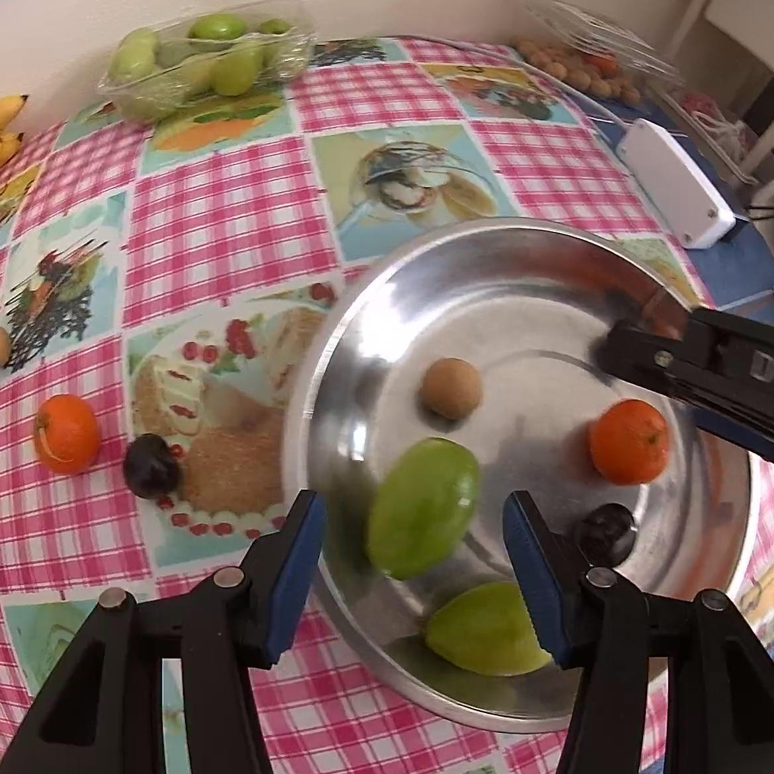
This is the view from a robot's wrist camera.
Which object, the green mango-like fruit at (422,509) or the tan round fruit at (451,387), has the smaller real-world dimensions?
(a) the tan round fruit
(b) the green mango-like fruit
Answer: (a)
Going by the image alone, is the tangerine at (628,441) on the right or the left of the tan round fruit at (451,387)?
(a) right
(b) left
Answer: (a)
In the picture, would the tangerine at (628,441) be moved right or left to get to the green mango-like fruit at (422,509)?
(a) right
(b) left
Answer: (b)
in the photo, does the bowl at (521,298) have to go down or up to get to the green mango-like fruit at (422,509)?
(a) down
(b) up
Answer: (a)
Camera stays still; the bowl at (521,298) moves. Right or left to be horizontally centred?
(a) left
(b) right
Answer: (a)
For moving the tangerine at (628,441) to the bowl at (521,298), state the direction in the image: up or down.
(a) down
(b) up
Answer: (b)
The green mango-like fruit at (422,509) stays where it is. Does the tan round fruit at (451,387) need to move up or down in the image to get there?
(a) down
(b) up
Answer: (a)
